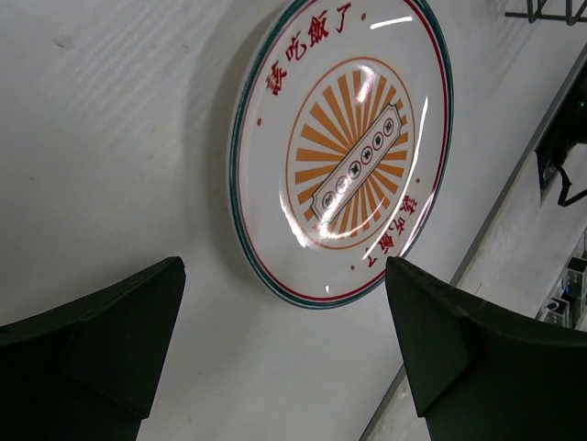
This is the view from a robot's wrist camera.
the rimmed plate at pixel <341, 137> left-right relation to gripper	Right.
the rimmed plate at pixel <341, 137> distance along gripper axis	3.1 in.
